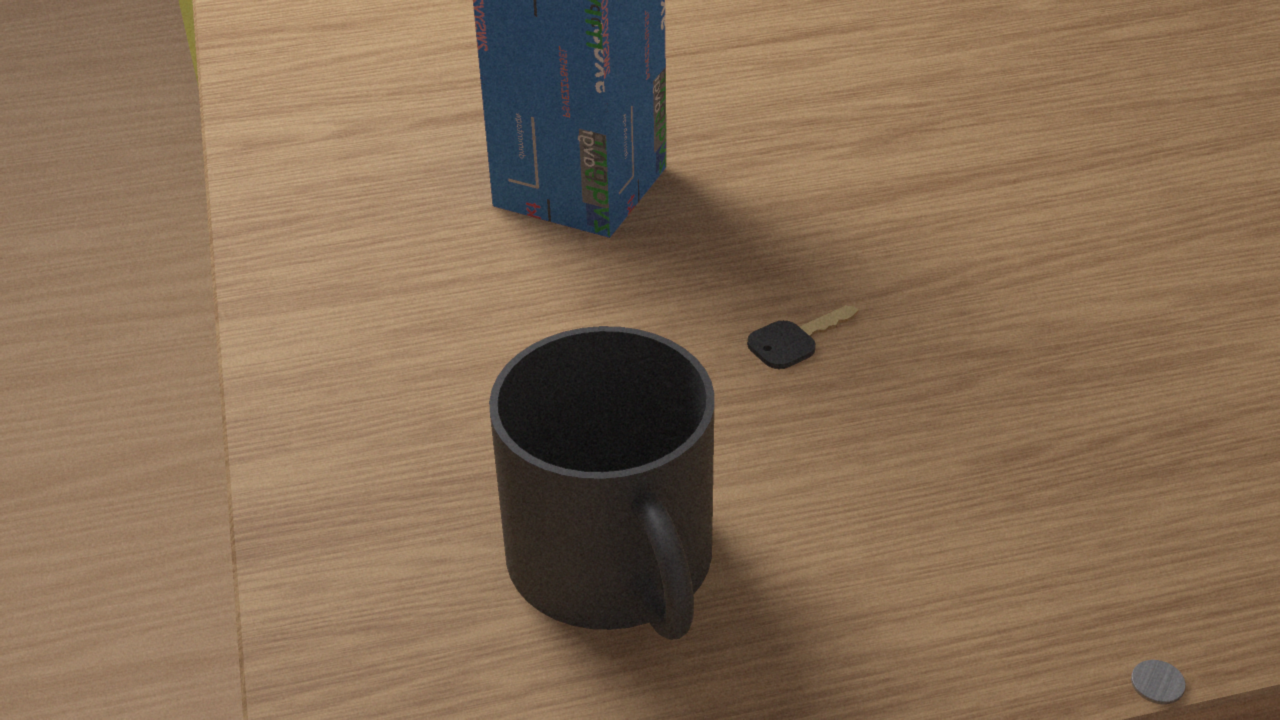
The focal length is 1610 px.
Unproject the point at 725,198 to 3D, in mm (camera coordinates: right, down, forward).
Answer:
(43, -81, 811)

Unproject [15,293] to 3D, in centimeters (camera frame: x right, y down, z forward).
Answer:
(-81.3, -8.7, 209.7)

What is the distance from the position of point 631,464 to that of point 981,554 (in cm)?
14.3

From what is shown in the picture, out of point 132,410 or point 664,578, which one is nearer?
point 664,578

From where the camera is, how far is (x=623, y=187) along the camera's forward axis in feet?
2.574

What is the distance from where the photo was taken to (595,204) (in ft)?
2.549

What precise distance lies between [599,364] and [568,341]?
1.8cm

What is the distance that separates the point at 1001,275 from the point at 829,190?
103 millimetres

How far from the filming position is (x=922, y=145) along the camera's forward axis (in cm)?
84.3

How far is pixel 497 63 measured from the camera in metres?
0.749

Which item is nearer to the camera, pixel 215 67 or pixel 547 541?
pixel 547 541

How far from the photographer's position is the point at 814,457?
670 millimetres

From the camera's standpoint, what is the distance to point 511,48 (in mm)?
740

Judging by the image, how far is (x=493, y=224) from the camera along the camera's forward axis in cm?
79.8

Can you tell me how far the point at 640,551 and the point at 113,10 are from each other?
2351 millimetres

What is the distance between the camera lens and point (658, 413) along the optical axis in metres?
0.629

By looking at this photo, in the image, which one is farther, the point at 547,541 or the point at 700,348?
the point at 700,348
